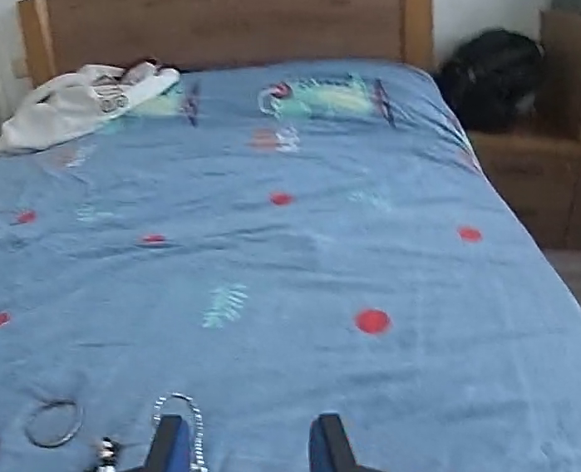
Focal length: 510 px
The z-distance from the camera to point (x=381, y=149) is 121.7 cm.
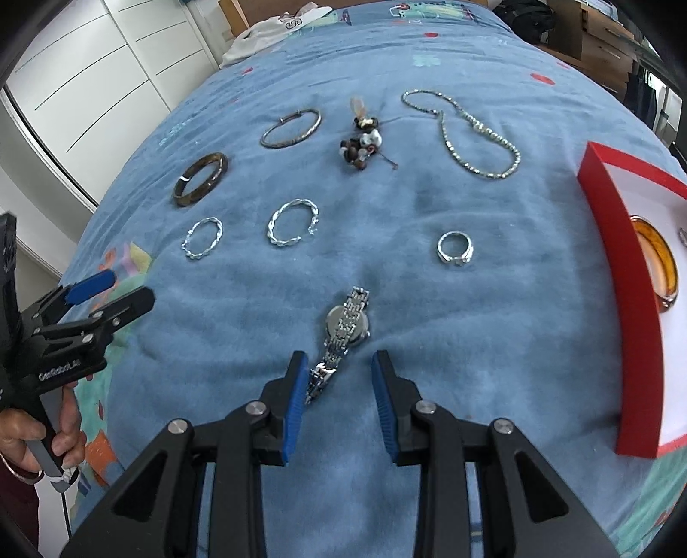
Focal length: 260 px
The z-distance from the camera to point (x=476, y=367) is 10.4 cm.
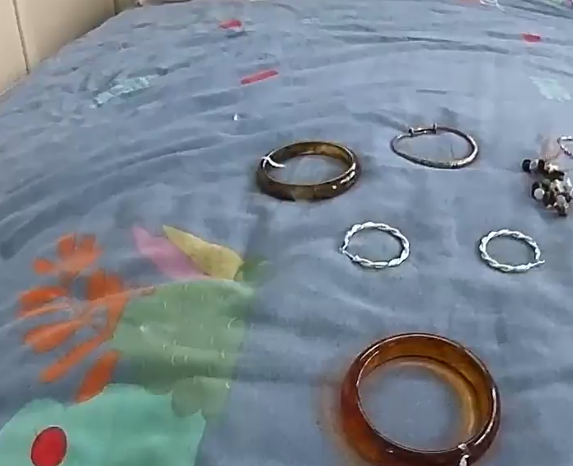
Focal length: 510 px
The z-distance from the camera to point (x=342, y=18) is 88.3 cm.
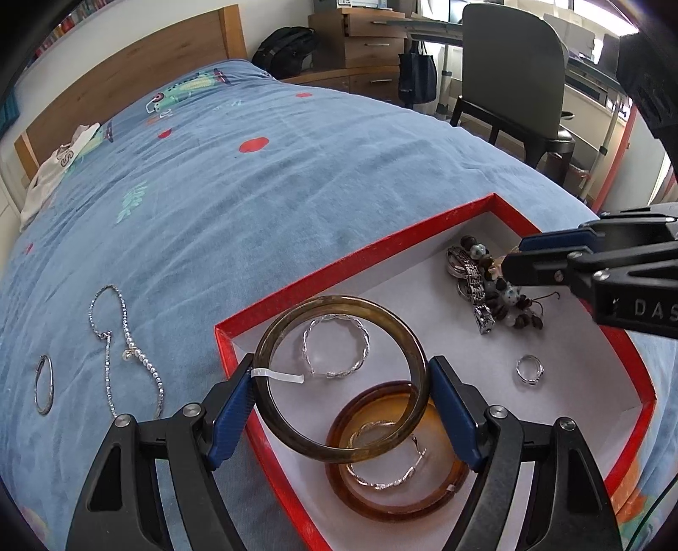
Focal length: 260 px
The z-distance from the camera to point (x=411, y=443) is 11.5 cm.
